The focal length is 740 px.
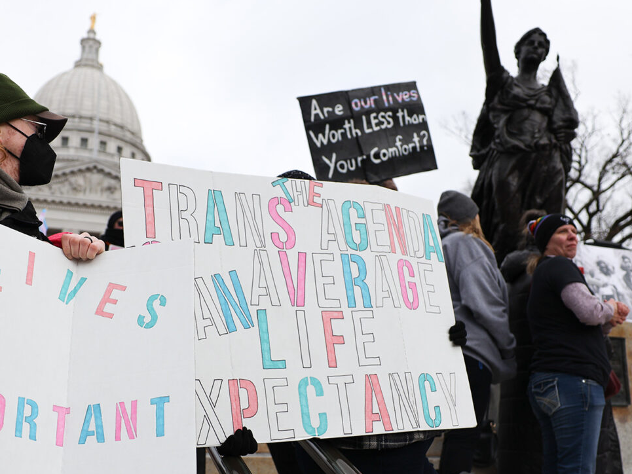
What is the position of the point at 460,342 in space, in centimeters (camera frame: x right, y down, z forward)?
(59, 43, 301)

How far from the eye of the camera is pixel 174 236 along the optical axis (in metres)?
2.58

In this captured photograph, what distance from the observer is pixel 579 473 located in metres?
3.76

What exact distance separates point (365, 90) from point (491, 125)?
158cm

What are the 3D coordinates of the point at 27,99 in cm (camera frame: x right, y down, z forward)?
(-92, -44, 235)

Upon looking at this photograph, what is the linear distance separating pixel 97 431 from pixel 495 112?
5.92m

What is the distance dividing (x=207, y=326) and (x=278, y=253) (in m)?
0.45

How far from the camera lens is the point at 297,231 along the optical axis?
289 centimetres

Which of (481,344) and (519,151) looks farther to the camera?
(519,151)

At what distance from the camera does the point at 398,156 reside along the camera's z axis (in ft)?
20.3

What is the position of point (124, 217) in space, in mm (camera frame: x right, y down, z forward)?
(-642, -65, 2462)

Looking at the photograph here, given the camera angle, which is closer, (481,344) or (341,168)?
(481,344)

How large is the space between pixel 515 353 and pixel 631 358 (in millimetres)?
1870

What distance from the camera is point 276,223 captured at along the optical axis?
285cm

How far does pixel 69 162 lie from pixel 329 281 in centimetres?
6737

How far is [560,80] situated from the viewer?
6.95 meters

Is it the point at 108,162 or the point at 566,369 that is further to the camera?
the point at 108,162

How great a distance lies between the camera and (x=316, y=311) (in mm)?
2736

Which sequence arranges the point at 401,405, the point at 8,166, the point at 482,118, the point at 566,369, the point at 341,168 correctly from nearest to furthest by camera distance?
the point at 8,166 → the point at 401,405 → the point at 566,369 → the point at 341,168 → the point at 482,118

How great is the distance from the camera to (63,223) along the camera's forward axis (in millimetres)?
61980

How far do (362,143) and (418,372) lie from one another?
11.5 feet

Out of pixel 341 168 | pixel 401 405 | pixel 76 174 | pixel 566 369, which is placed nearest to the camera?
pixel 401 405

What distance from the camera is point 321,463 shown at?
2.40m
